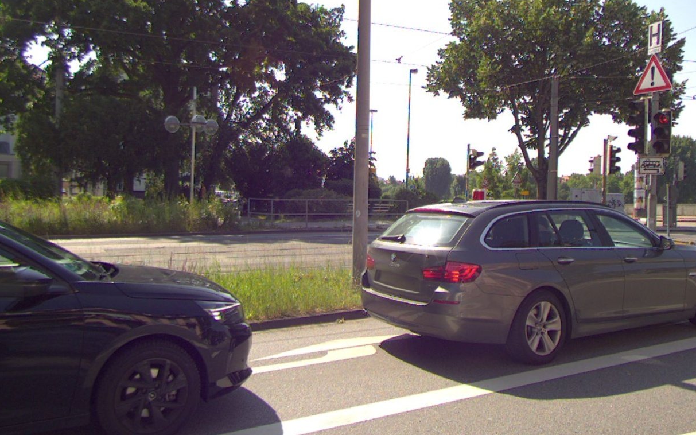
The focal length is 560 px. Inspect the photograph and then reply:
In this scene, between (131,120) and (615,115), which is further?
(615,115)

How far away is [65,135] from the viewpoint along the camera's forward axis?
2314 centimetres

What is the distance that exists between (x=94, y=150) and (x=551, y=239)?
21337 mm

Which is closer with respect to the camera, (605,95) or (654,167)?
(654,167)

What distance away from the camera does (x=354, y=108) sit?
26.2 ft

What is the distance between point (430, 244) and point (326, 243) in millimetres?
9954

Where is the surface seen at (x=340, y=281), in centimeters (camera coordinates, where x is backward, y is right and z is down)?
(-808, -11, 87)

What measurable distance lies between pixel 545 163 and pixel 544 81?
612 centimetres

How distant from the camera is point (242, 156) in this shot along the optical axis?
1570 inches

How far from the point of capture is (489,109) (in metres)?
36.1

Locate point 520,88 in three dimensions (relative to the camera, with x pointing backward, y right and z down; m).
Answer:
(-35.46, 10.87, -7.86)

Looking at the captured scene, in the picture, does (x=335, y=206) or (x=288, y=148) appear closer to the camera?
(x=335, y=206)

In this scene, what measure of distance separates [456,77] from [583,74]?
710 centimetres

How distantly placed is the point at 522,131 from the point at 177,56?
20572 mm

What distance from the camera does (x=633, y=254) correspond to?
596 centimetres

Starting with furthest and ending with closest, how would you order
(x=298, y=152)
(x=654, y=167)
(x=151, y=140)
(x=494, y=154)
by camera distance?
(x=494, y=154)
(x=298, y=152)
(x=151, y=140)
(x=654, y=167)

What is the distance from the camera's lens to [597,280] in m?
5.56

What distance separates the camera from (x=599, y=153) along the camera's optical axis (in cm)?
1745

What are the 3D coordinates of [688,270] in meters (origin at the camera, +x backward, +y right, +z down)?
(-6.56, 3.90, 0.58)

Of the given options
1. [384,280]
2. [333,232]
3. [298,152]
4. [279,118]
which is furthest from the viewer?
[279,118]

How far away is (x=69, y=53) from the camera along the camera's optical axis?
111ft

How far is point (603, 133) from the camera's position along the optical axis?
56.6 feet

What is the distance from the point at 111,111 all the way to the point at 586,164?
19.1 m
